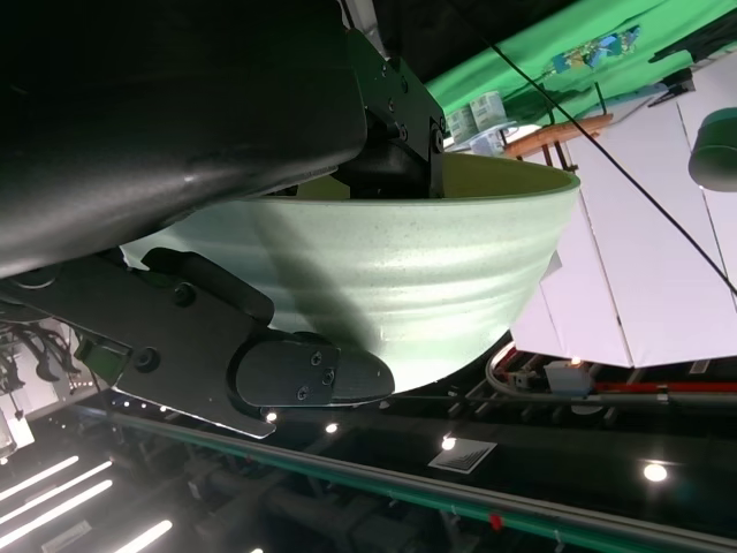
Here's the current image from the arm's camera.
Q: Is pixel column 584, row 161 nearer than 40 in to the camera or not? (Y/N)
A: N
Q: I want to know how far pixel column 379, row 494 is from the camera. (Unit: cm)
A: Approximately 387.2 cm.
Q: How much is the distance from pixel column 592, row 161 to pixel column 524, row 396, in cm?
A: Around 305.8 cm.
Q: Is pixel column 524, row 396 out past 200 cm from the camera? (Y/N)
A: Y
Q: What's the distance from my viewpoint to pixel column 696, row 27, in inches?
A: Estimated at 28.1 in.
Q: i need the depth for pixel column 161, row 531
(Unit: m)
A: Approximately 4.338 m.
